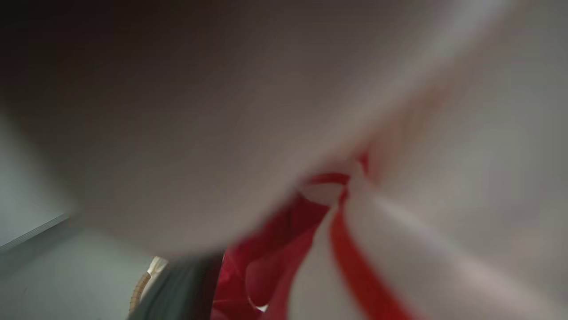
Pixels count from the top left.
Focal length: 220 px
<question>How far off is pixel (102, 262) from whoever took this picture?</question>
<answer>roughly 46.5 centimeters</answer>
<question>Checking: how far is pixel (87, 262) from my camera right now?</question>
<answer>roughly 45.9 centimeters</answer>
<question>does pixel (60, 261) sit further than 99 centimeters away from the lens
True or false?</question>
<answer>false</answer>
